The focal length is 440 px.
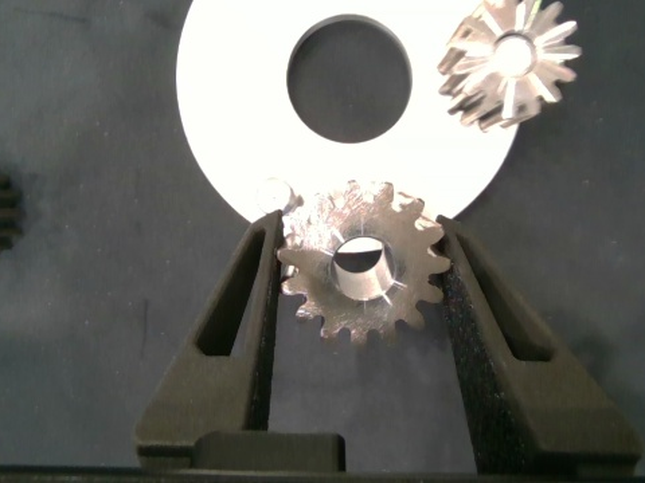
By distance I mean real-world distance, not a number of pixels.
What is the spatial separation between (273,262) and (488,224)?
11.4cm

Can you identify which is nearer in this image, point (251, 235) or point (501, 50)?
point (251, 235)

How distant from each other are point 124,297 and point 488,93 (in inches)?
6.42

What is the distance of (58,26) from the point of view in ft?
0.581

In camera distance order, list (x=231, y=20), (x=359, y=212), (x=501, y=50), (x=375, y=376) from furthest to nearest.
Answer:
(x=375, y=376) → (x=231, y=20) → (x=501, y=50) → (x=359, y=212)

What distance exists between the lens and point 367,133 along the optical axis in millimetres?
177

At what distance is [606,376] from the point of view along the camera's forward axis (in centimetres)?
18.8

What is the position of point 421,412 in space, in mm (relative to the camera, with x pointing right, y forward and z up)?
(43, 190, -75)

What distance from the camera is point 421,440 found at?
7.54 inches

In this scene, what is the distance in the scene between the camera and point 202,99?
171 mm

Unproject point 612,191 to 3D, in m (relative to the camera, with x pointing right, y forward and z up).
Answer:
(0.121, 0.181, 0.021)

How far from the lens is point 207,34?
16.8cm

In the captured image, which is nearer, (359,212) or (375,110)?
(359,212)

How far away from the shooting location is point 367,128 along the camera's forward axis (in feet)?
0.580

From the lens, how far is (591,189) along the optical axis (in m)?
0.181

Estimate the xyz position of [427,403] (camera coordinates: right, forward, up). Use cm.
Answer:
(4.6, 19.0, -7.1)

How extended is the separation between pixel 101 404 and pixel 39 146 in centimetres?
11.4

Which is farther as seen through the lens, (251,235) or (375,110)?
(375,110)

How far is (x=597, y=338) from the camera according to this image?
0.186 meters

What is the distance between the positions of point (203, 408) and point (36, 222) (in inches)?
6.27

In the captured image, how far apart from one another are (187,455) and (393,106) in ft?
0.490

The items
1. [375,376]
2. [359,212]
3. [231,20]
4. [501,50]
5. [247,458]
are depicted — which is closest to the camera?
[247,458]

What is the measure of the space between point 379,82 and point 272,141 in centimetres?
5.0
